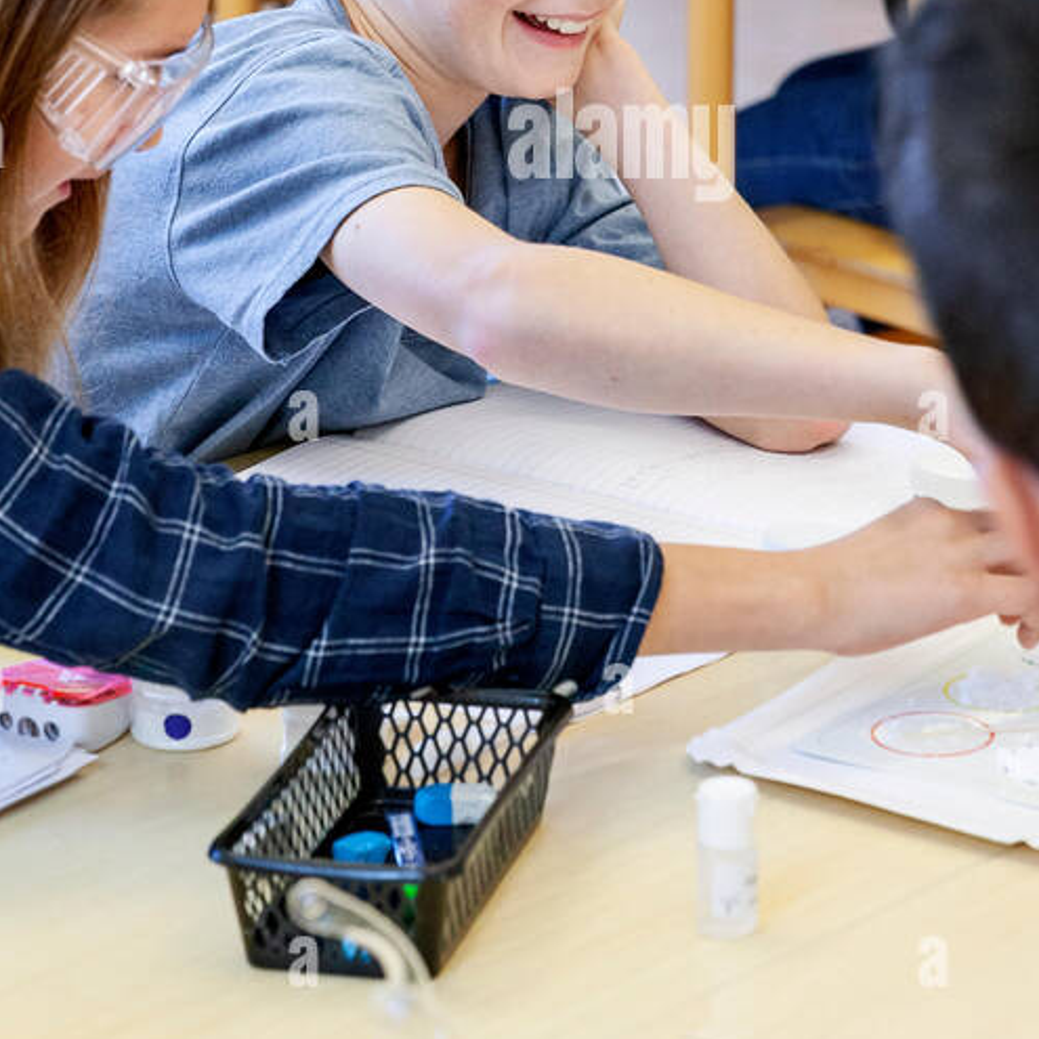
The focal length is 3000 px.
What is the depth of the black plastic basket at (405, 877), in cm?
123.6
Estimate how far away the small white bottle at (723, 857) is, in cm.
118.7
